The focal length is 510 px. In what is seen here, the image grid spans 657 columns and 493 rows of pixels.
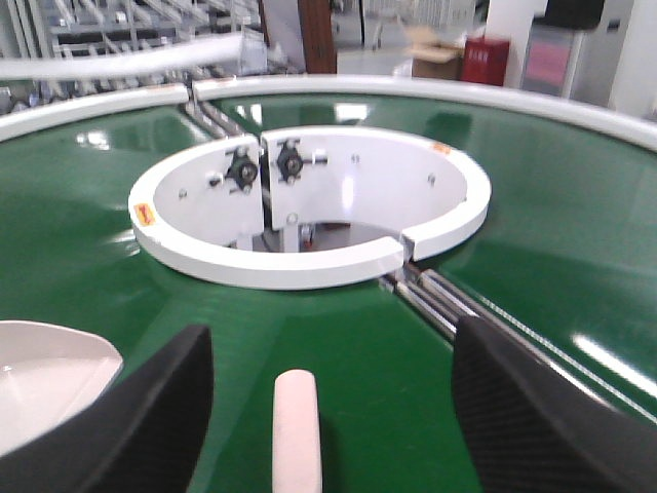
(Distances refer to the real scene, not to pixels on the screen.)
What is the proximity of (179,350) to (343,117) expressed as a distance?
136.4 centimetres

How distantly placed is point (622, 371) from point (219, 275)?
49.6 cm

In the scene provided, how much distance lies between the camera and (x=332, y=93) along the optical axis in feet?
5.440

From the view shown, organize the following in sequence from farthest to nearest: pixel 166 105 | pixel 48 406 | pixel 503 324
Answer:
pixel 166 105
pixel 503 324
pixel 48 406

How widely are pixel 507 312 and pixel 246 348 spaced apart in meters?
0.331

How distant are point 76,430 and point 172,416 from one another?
0.020 m

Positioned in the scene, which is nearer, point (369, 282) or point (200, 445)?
point (200, 445)

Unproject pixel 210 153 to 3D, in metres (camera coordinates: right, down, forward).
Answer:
(-0.243, -0.159, 1.056)

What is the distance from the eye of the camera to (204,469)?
1.489ft

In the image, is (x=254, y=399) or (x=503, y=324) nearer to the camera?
(x=254, y=399)

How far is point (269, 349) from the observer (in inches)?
23.13

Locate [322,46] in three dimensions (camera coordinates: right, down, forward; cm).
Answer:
(-2.2, -73.1, 203.0)

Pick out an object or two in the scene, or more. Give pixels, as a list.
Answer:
- red bin [488,57]

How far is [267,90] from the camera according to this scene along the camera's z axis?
1628 mm

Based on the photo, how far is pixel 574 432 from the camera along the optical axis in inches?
2.77

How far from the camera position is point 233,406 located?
1.693 ft

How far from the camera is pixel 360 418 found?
1.646ft

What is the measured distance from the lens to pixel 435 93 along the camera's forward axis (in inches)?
63.06
